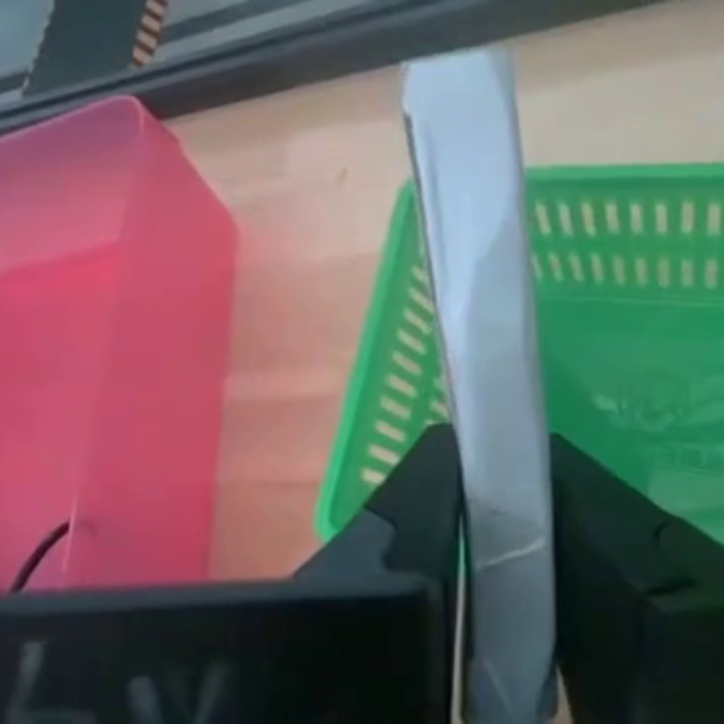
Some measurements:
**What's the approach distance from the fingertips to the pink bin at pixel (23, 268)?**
239 millimeters

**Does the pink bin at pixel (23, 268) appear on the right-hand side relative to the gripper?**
no

